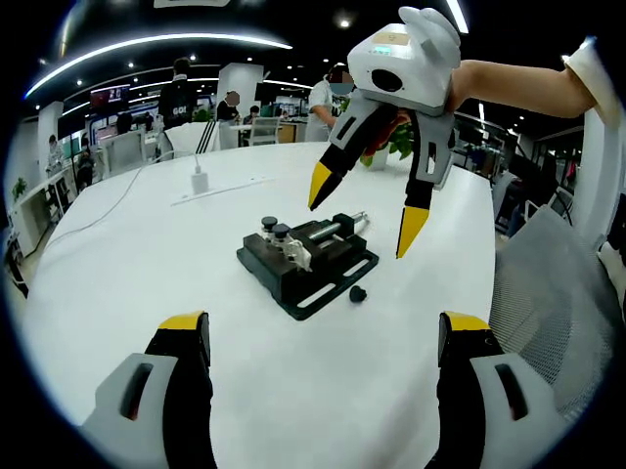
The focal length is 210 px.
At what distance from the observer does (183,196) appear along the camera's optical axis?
1.405 ft

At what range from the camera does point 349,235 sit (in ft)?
0.966

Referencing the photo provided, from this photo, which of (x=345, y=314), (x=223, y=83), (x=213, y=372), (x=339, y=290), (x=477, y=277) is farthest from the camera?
(x=223, y=83)

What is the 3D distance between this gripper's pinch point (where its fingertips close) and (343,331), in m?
0.085

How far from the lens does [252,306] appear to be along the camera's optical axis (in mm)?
201

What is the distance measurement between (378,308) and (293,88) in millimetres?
6645

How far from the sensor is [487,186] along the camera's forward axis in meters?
1.034

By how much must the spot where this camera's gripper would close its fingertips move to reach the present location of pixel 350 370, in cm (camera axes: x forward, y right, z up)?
(3.4, 2.3, -6.6)

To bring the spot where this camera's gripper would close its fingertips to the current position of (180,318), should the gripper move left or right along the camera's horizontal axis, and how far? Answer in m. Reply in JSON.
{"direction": "left", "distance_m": 0.078}

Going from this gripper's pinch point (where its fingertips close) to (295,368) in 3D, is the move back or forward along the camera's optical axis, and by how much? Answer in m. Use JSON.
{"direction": "forward", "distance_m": 0.031}

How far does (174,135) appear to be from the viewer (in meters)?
0.826

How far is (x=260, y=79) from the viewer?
15.738 ft

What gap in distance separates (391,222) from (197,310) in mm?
372

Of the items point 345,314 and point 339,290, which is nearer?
point 345,314

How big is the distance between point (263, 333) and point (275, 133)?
3609 mm

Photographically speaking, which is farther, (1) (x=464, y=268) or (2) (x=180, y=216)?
(2) (x=180, y=216)

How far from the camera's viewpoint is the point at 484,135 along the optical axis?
3.726 metres

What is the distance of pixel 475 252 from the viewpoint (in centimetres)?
33.7

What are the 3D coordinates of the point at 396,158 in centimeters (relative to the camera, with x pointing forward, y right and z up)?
(121.4, 48.5, 44.9)

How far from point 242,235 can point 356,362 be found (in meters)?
0.247

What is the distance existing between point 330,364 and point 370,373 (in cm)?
3.7

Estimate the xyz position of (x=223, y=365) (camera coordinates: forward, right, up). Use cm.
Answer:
(13.6, -8.4, -11.9)

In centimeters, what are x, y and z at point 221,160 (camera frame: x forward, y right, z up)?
(76.9, -41.7, 28.7)

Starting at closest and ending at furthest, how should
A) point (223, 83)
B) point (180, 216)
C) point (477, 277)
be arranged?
1. point (477, 277)
2. point (180, 216)
3. point (223, 83)

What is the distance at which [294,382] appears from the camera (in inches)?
5.33

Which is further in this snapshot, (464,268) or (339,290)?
(464,268)

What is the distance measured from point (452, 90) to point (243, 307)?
29.5cm
